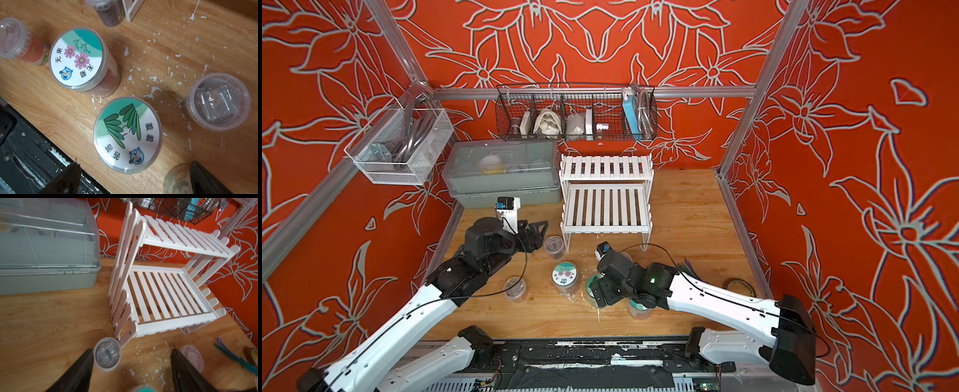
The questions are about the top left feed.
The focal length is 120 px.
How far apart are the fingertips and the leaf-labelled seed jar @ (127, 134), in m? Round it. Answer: 0.05 metres
